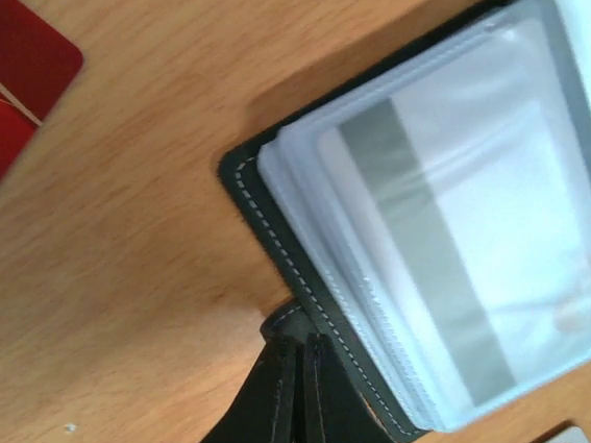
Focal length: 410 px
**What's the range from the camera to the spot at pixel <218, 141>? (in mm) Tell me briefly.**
Roughly 97 millimeters from the viewpoint.

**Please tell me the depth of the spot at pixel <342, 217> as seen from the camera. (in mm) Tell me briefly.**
Looks like 91 millimeters.

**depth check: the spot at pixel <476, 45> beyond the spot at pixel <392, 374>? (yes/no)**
no

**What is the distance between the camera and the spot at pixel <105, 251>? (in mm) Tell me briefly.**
Close to 101 millimeters.

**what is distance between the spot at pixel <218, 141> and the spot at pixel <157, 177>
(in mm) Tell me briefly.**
My estimate is 17 millimeters.

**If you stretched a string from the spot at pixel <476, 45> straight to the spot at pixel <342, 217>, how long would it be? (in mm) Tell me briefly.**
About 46 millimeters apart.

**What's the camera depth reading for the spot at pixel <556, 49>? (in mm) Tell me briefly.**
That's 87 millimeters.

